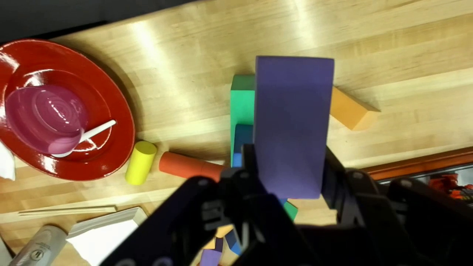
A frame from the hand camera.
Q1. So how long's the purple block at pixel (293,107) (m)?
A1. 0.074 m.

